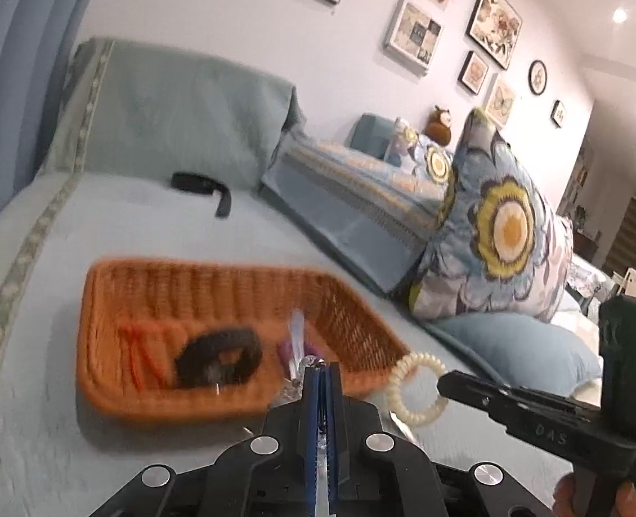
pixel (x=35, y=216)-pixel (x=595, y=168) closer to camera ... pixel (x=35, y=216)
pixel (x=577, y=118)-pixel (x=100, y=36) closer to camera ... pixel (x=100, y=36)
pixel (x=384, y=0)-pixel (x=451, y=270) closer to camera ... pixel (x=451, y=270)
distance between pixel (x=595, y=168) and pixel (x=577, y=118) (inches) ... 73
estimated depth of pixel (x=208, y=342) (inches) ... 9
point-to-point distance pixel (x=100, y=36)–pixel (x=451, y=270) (inches) ... 50
pixel (x=384, y=0) distance from pixel (x=208, y=342) (inches) ... 67
